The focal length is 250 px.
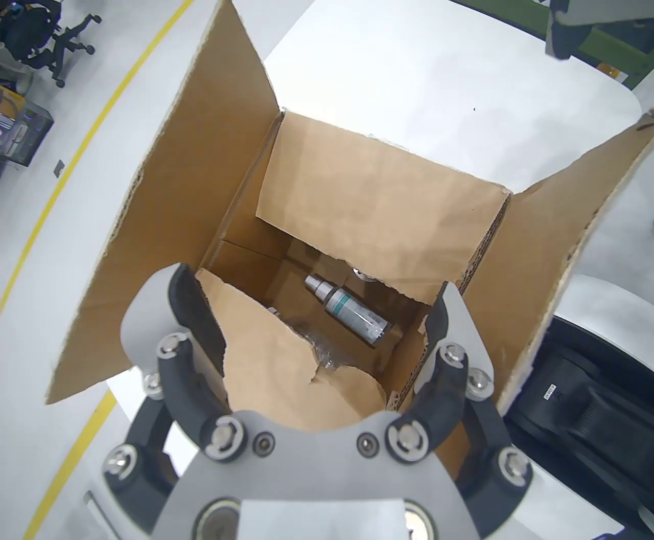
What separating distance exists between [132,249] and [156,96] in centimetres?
183.3

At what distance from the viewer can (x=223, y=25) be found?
150 millimetres

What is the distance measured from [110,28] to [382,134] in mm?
2748

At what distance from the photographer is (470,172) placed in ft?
1.148

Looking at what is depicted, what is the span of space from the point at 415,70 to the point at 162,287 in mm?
500

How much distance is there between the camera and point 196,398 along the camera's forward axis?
0.065 m

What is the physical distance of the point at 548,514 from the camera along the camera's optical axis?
0.460 metres

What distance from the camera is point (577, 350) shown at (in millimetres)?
543

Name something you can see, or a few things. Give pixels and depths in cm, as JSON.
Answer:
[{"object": "small spray bottle", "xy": [352, 311], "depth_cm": 33.5}]

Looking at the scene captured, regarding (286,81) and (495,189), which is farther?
(286,81)

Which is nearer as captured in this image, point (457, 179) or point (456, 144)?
point (457, 179)

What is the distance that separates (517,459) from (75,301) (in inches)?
81.61

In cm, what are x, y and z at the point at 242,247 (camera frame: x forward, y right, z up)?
(30.4, -9.4, 3.0)

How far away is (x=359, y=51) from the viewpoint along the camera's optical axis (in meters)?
0.414

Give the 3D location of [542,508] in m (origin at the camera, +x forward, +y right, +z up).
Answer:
(0.464, 0.499, -0.524)

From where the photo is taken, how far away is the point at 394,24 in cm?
40.1

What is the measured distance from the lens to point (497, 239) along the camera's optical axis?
0.583 feet

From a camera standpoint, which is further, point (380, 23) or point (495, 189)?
point (380, 23)
